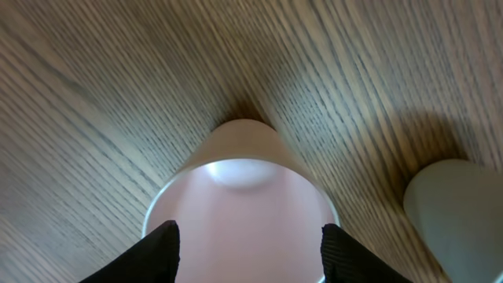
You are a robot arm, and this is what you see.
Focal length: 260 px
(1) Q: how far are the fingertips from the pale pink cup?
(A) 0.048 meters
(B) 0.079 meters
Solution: (B) 0.079 meters
